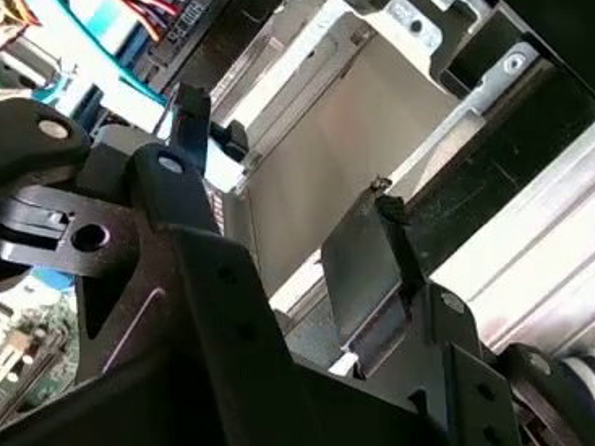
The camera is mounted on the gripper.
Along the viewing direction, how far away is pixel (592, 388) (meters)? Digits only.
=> 0.428
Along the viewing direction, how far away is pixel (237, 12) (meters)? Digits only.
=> 0.159
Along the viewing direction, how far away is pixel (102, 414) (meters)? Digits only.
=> 0.068
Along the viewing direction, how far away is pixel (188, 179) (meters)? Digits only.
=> 0.109
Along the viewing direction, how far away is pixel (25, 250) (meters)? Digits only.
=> 0.095
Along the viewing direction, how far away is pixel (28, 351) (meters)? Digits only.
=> 0.361
